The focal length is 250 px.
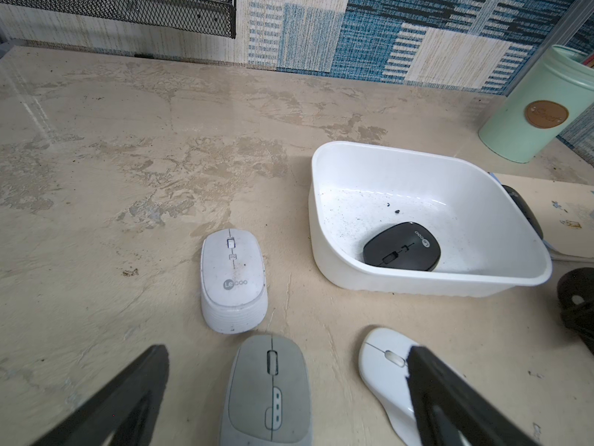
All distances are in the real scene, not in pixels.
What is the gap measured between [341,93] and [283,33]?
16.3cm

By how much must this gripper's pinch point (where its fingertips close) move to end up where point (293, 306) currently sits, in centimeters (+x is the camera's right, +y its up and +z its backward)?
(-0.2, -2.5, -14.1)

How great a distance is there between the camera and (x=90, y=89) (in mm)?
367

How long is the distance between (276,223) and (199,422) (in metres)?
0.18

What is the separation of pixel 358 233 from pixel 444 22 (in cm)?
55.4

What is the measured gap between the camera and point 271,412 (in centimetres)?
16.1

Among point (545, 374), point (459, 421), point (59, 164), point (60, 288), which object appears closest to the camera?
point (459, 421)

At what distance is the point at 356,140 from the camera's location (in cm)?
41.8

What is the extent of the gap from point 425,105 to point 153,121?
1.786 ft

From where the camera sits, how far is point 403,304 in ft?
0.85

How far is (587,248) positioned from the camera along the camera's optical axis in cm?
36.2

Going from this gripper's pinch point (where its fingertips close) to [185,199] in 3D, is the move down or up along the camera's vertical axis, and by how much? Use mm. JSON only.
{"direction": "up", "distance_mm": 74}

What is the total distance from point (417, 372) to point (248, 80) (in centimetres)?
50.2

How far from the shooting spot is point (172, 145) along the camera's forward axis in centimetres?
32.8

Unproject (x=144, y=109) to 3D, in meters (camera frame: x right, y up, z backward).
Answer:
(-0.228, 0.159, -0.362)

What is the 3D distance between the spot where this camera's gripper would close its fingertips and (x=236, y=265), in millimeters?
134

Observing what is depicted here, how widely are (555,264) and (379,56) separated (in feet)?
1.62

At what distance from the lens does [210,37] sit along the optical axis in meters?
0.47

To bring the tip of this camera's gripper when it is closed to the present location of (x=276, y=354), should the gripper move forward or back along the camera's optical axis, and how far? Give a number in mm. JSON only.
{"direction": "forward", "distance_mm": 93}

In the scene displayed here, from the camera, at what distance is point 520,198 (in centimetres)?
36.3

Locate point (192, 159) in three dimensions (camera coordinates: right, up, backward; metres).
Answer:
(-0.137, 0.078, -0.320)

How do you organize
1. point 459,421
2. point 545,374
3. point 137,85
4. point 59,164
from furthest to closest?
point 137,85
point 59,164
point 545,374
point 459,421

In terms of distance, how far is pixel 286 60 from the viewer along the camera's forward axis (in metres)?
0.53

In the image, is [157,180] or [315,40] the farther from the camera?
[315,40]

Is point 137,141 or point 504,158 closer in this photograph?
point 137,141

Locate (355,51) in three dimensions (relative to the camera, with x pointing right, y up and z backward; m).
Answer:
(0.131, 0.360, -0.553)

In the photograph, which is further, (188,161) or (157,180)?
(188,161)
